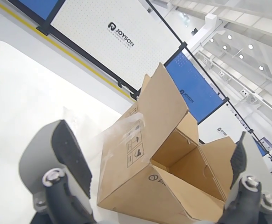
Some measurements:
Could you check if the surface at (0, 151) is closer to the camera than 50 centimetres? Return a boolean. True
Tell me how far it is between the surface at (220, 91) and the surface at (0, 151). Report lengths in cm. Around 318.3 centimetres.
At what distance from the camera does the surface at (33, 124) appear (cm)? Around 38.5 centimetres.
